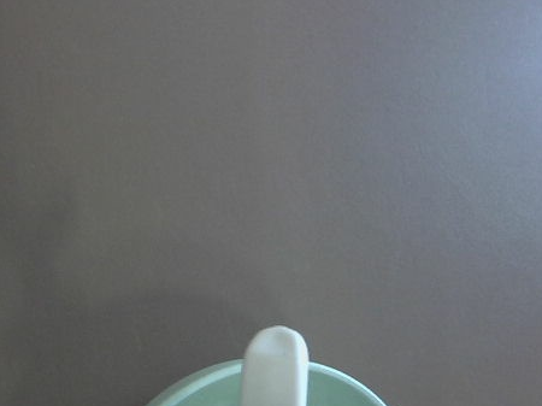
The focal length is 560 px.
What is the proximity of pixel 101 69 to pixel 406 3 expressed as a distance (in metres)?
0.164

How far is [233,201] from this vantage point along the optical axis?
0.258m

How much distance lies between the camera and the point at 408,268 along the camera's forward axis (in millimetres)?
293

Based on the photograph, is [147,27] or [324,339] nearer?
[147,27]

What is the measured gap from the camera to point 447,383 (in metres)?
0.299

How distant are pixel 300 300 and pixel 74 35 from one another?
6.17 inches

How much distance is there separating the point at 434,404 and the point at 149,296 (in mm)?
160

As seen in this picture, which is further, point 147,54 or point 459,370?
point 459,370

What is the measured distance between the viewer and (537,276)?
0.327 meters

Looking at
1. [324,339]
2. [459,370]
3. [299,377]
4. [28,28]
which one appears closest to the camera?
[299,377]

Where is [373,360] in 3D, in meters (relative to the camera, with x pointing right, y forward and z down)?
(0.051, 0.282, 0.079)

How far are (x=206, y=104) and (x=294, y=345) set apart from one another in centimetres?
14.2

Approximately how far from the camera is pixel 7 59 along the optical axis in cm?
22.3

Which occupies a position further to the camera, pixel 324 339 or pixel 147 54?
pixel 324 339

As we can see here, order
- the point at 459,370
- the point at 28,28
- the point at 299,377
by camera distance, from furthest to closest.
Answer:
the point at 459,370, the point at 28,28, the point at 299,377

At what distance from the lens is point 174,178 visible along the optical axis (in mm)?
247

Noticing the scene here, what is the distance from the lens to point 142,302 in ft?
0.784

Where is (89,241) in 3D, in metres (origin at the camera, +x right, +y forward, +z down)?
(-0.076, 0.231, 0.016)

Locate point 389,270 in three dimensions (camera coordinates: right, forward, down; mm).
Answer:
(60, 289, 34)

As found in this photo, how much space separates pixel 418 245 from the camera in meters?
0.296

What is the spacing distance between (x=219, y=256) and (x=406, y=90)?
132mm

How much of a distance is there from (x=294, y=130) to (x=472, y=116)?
107mm

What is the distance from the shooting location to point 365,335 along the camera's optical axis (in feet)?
0.922
